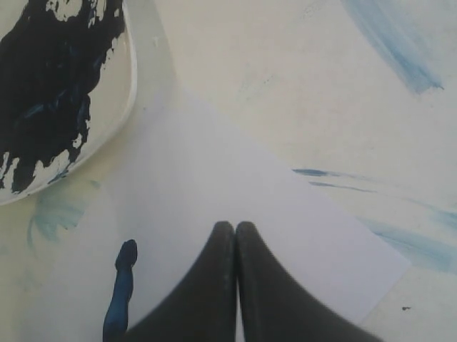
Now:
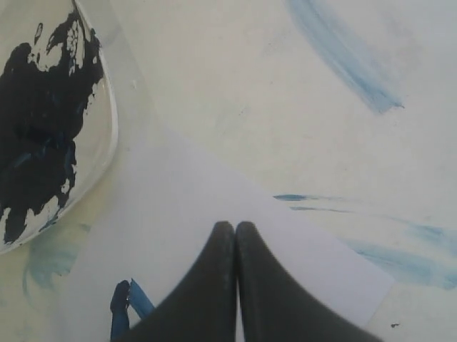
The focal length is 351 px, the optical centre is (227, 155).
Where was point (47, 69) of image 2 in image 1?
[65, 19]
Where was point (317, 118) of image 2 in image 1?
[348, 93]
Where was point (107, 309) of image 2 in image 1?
[112, 267]
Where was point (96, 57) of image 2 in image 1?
[118, 9]
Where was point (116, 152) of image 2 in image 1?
[131, 110]
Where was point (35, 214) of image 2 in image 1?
[44, 166]
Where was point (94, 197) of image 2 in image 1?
[106, 155]
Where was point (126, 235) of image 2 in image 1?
[136, 195]
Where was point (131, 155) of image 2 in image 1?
[147, 115]
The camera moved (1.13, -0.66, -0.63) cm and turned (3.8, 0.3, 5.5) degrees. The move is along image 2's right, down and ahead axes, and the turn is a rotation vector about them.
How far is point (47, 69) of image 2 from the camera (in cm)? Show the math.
Same point in image 1: (65, 19)
Lens distortion: small
With the camera's turn undone = (65, 19) rotated by (-3.8, -0.3, -5.5) degrees = (55, 61)
Shift in x = 55 − 47 = 8 px, too small to triangulate
Depth ≈ 32.5 cm
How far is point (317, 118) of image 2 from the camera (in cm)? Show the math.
Same point in image 1: (348, 93)
Lens distortion: small
With the camera's turn undone = (348, 93) rotated by (-3.8, -0.3, -5.5) degrees = (339, 106)
Shift in x = 339 − 317 = 22 px
Pixels from centre = 339 − 227 = 112 px
Depth = (focal length × move right − pixels from centre × move ahead) ÷ shift = (351 × 1.13 − 112 × (-0.63)) ÷ 22 = (396.63 − (-70.56)) ÷ 22 = 467.19 ÷ 22 = 21.2 cm
